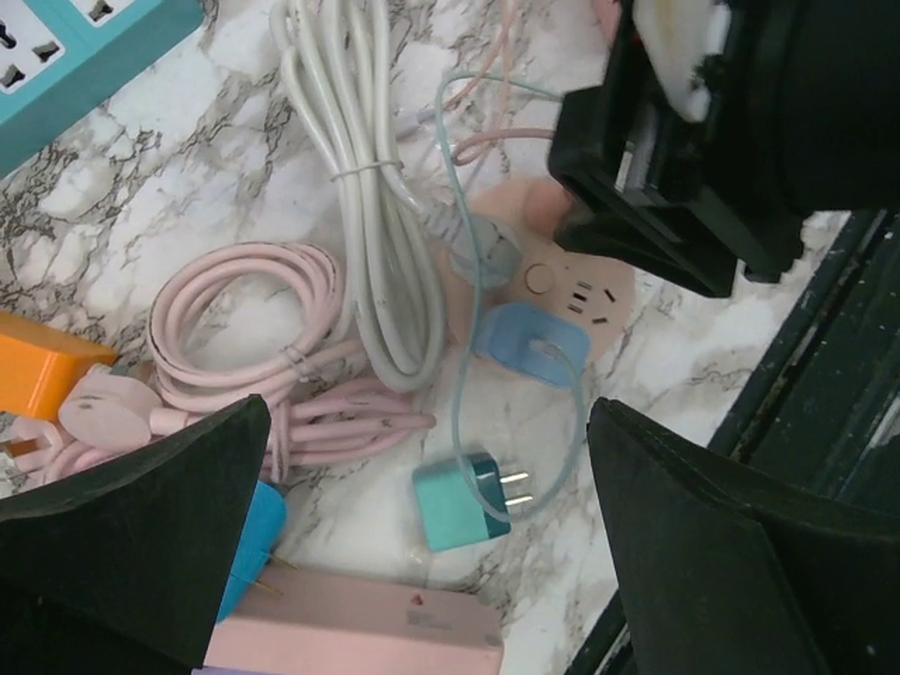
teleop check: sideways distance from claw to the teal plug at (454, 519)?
Around 7 mm right.
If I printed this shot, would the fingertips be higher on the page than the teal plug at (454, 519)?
Yes.
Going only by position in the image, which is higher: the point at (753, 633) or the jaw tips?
In the image, the jaw tips appear higher than the point at (753, 633).
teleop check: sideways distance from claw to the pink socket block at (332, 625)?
Around 51 mm left.
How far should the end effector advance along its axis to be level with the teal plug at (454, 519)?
About 30 mm, forward only.
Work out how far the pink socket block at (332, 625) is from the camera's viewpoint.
It's 257 mm away.
